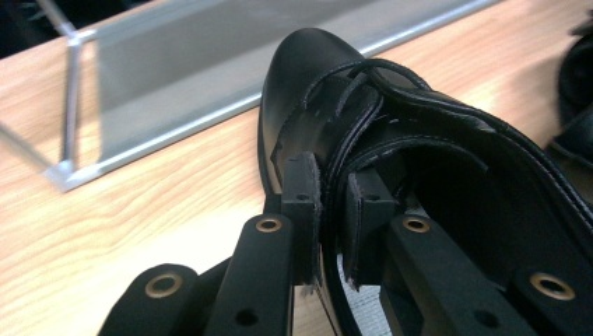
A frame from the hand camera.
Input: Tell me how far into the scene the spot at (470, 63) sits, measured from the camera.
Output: 26.0 cm
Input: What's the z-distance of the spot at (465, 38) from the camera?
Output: 28.0 cm
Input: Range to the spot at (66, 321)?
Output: 18.7 cm
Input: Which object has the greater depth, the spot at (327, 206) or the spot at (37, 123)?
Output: The spot at (37, 123)
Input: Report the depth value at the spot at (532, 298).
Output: 5.3 cm
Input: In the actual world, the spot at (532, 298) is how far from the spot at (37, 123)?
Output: 41.4 cm
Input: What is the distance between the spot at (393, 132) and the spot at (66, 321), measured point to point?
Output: 22.4 cm
